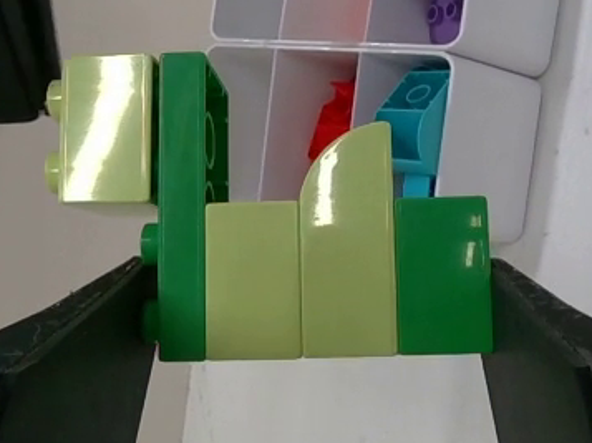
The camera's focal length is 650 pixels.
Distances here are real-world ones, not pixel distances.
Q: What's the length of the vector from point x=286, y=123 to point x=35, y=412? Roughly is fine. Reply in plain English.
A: The direct distance between point x=286, y=123 and point x=35, y=412 works out to 29 centimeters.
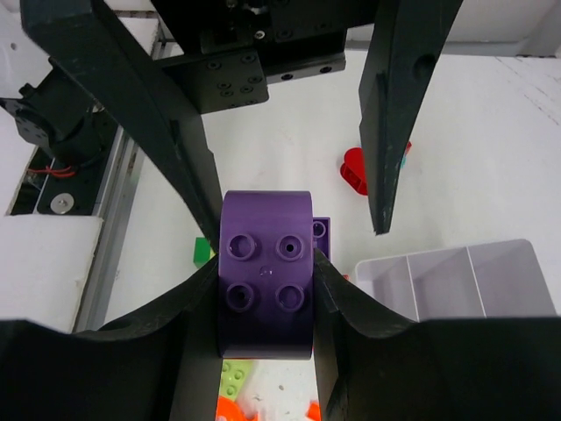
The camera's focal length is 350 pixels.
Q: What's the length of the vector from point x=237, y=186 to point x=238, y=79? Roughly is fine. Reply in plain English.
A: The direct distance between point x=237, y=186 and point x=238, y=79 works out to 32 centimeters.
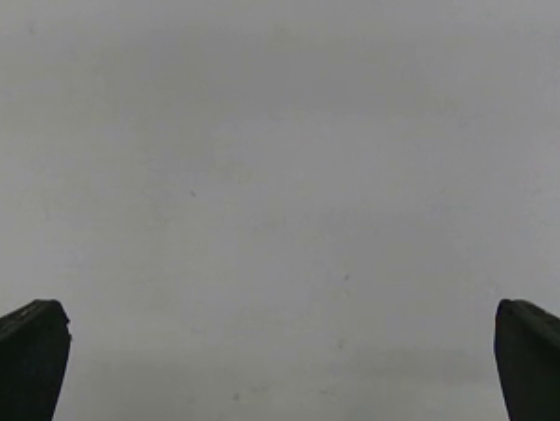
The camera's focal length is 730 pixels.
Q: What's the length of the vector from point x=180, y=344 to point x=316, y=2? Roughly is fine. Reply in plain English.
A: The direct distance between point x=180, y=344 and point x=316, y=2 works out to 13 centimeters.
